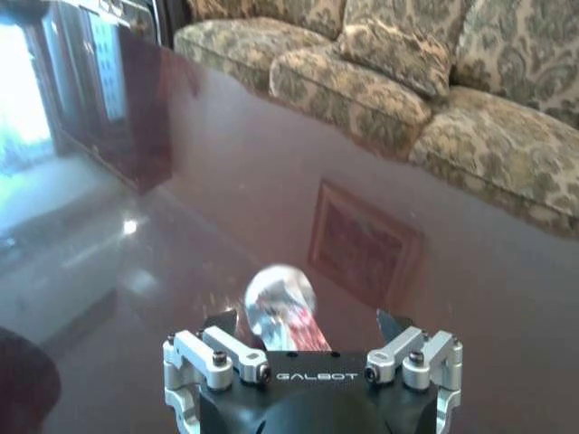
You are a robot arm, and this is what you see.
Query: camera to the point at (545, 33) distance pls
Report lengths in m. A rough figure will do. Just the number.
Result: 1.12
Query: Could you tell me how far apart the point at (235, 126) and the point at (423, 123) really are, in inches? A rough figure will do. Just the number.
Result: 25
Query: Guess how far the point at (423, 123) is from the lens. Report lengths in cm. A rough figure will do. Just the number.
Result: 94
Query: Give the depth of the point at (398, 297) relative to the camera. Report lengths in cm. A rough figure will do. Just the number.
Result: 36
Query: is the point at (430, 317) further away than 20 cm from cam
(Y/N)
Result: Y
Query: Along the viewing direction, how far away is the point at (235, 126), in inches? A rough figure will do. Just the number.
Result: 24
